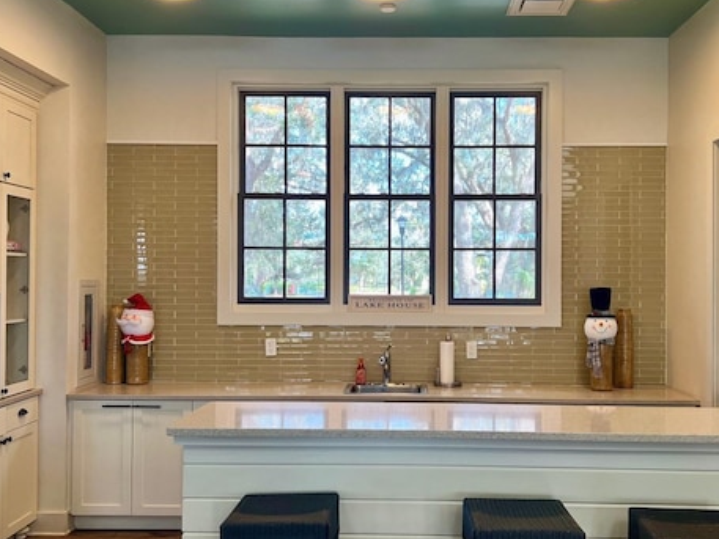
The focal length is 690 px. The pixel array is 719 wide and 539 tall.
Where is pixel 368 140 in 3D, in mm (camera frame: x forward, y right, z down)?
(4646, 66, -873)

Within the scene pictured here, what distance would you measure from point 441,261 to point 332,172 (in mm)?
942

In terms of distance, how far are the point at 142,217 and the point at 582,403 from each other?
3028 mm

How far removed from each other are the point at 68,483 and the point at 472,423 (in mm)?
2757

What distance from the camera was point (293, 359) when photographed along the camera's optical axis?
456 cm

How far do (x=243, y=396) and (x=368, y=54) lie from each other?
2340 mm

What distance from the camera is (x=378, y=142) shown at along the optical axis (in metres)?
4.64

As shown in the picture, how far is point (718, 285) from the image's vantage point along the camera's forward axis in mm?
3665

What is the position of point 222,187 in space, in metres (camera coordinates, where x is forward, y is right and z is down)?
(4.59, -0.90, -0.54)

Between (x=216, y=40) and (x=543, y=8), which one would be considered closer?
(x=543, y=8)

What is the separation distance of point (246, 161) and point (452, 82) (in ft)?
4.84

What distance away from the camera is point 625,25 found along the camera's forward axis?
417 centimetres

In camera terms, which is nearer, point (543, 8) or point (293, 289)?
point (543, 8)

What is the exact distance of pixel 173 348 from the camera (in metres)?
4.59

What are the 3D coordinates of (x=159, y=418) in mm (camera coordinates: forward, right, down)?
(4088, -1168, 877)

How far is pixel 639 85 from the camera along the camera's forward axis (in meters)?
4.43

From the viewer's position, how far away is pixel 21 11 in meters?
3.58

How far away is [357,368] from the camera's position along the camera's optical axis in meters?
4.48

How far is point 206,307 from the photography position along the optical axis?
4.60m

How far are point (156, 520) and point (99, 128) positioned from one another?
2492 mm
